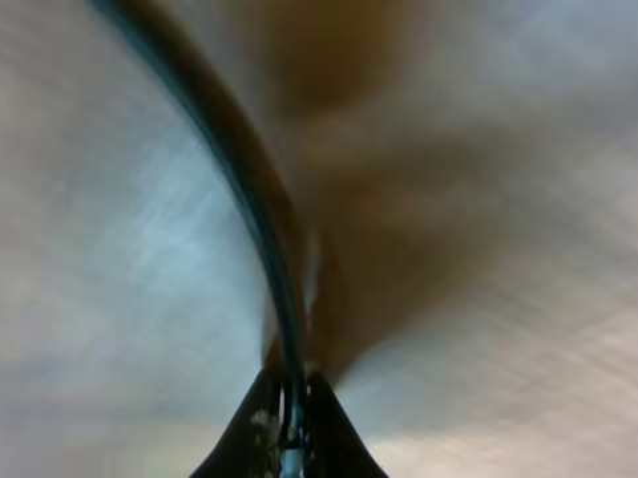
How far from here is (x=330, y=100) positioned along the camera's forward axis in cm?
6.0

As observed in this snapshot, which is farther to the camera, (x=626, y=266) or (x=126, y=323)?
(x=126, y=323)

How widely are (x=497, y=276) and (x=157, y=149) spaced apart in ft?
0.197

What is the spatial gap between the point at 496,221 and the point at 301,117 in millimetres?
34

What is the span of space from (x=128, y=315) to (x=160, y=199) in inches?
1.28

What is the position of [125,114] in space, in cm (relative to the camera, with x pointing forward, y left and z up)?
(6.4, 2.9, 1.9)

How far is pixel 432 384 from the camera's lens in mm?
93

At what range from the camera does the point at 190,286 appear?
0.083 meters

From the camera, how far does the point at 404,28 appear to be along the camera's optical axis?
5.4 centimetres

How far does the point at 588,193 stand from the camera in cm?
6.5

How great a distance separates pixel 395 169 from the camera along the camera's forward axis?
0.065 metres

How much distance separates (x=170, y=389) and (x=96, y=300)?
0.031 metres

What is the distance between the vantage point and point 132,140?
0.066 meters

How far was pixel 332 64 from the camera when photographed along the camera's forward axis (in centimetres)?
5.7

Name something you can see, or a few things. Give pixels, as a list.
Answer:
- thin black flexible cord [253, 199]

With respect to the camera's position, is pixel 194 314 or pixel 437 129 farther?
pixel 194 314

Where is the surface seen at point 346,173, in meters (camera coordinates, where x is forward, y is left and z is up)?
(0.066, -0.004, 0.010)

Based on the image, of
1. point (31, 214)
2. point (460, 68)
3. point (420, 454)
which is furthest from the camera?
point (420, 454)
